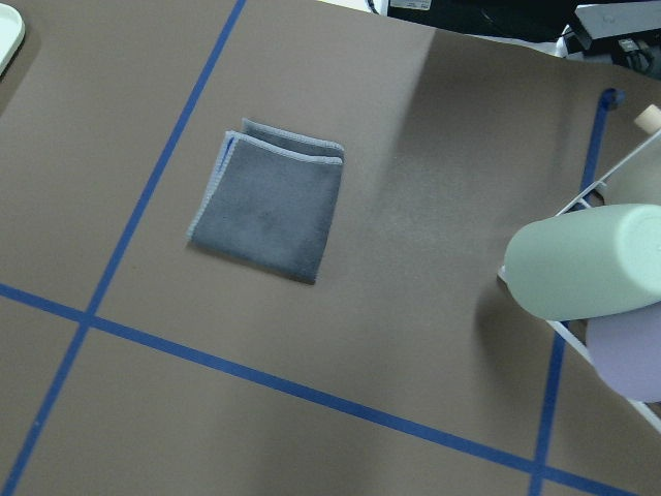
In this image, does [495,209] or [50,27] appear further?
[50,27]

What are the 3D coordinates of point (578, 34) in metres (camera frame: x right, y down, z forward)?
(0.301, -0.258, 0.580)

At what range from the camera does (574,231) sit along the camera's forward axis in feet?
1.000

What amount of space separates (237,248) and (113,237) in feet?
0.402

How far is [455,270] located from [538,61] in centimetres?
24.7

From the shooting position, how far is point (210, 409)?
0.400m

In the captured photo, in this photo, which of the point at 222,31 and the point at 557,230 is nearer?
the point at 557,230

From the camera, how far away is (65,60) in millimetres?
517

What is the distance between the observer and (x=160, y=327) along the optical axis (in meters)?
0.423

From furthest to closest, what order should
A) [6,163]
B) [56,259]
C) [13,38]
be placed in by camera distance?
[13,38] → [6,163] → [56,259]

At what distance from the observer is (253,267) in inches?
17.22

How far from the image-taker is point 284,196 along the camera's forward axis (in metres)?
0.446

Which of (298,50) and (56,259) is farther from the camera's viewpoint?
(298,50)

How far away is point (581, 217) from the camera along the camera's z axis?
0.309 metres

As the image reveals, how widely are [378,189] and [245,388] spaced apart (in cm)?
21.7

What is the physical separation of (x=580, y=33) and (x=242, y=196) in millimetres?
459

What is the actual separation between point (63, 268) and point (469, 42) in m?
0.465

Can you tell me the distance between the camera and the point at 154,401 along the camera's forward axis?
0.404 m

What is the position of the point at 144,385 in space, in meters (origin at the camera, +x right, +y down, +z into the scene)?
(-0.160, 0.119, 0.408)

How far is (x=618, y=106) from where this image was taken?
47.7cm

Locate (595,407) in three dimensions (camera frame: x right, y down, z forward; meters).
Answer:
(0.216, 0.132, 0.391)

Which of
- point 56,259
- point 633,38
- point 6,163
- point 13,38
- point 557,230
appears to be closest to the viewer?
point 557,230

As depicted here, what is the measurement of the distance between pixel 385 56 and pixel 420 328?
28.7cm
